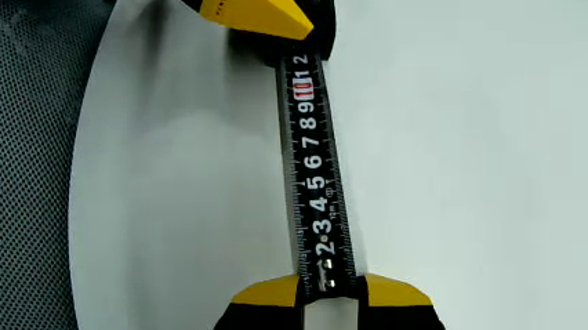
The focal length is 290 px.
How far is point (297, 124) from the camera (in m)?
0.13
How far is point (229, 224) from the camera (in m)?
0.13
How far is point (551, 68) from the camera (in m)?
0.16
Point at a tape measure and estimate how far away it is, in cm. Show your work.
Pixel: (315, 189)
Edges: (286, 181), (340, 172)
Apparent size = √((340 - 286)² + (181 - 172)²) = 55 px
Physical size ≈ 2.3 cm
Depth = focal length · physical size / apparent size = 290 · 2.3 / 55 = 12.1 cm
